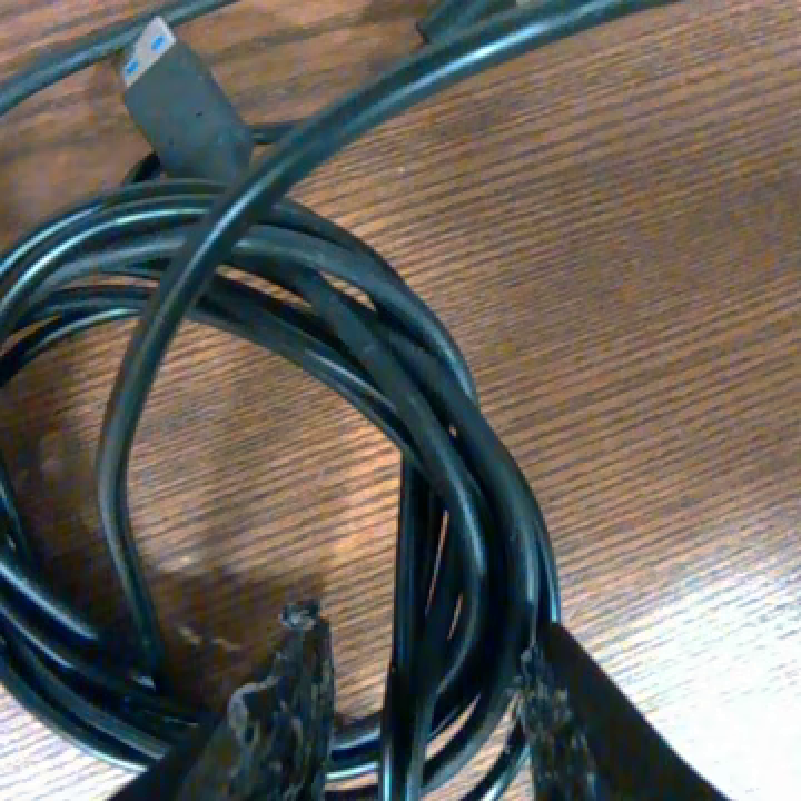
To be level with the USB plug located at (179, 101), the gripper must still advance 5.5 centimeters.
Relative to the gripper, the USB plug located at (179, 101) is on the left.
